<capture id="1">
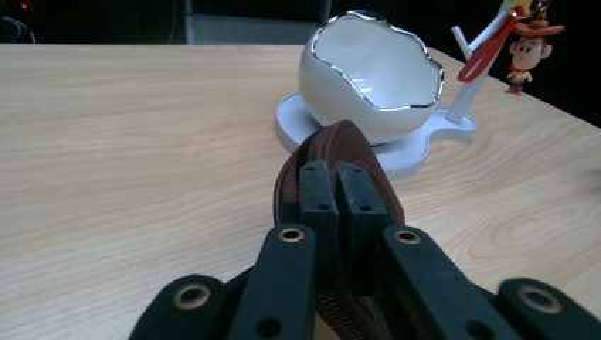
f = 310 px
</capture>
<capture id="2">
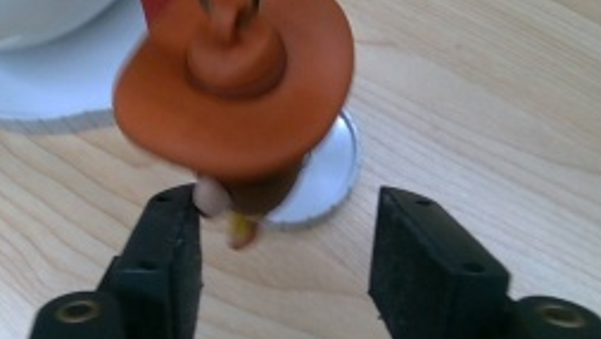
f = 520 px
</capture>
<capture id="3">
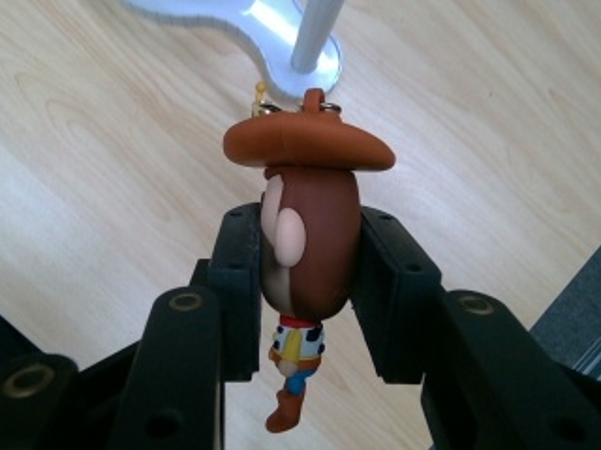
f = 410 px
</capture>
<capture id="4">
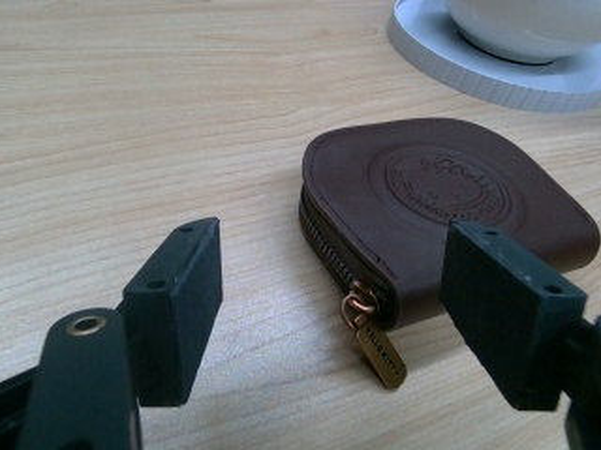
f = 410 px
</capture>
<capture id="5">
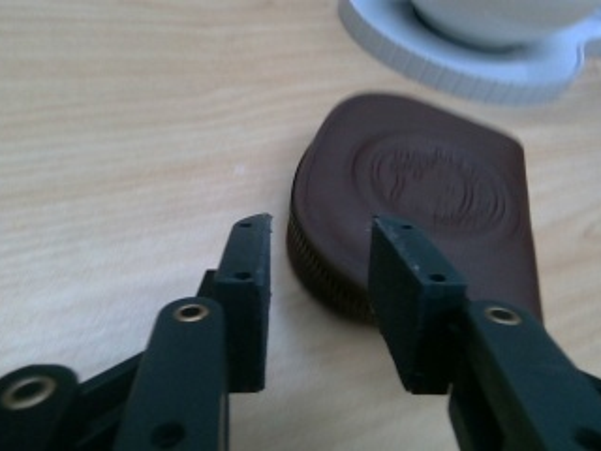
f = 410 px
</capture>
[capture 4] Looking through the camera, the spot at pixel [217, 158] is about 19 centimeters away.
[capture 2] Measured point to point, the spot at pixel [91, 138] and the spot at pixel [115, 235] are 5 centimeters apart.
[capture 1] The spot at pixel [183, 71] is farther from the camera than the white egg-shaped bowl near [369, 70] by 6 centimeters.
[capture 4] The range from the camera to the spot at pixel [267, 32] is 29 centimeters.
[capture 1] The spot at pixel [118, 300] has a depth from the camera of 17 centimeters.
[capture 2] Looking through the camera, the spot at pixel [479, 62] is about 23 centimeters away.
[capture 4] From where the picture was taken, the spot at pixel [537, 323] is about 7 centimeters away.
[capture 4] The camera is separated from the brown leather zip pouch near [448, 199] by 15 centimeters.
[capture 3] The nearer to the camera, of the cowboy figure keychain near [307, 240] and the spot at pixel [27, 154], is the cowboy figure keychain near [307, 240].
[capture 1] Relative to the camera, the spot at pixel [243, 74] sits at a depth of 43 centimeters.
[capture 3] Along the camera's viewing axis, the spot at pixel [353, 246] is 9 centimeters out.
